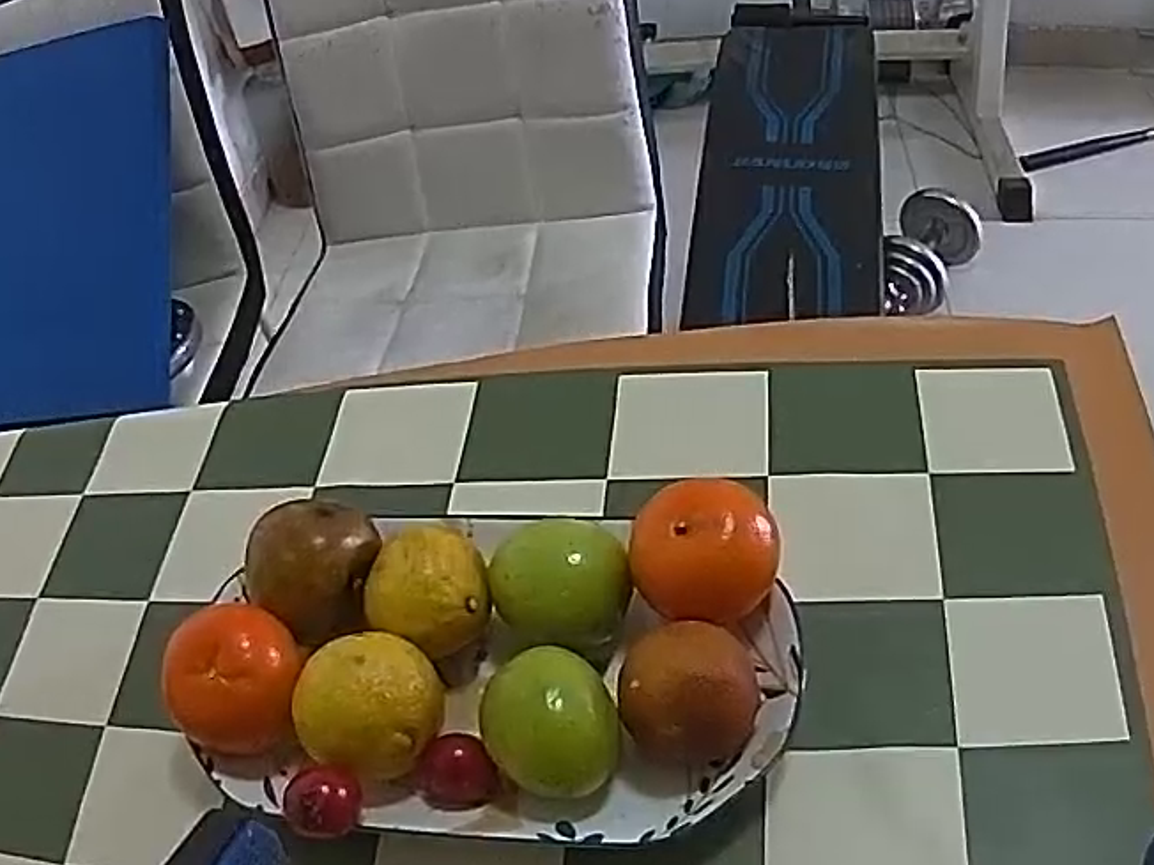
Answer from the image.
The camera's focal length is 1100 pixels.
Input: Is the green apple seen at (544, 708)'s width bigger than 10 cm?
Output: No
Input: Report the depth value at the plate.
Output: 42.9 cm
